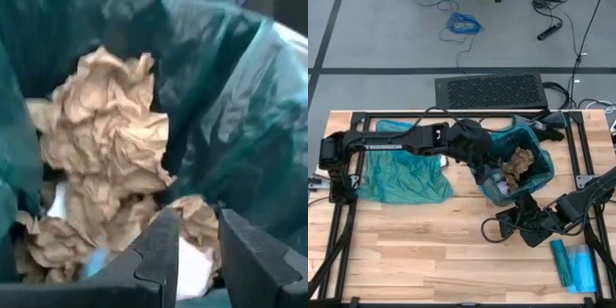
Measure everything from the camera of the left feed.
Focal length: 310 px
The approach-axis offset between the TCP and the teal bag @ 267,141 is 8.4 cm.
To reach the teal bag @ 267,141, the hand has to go right.
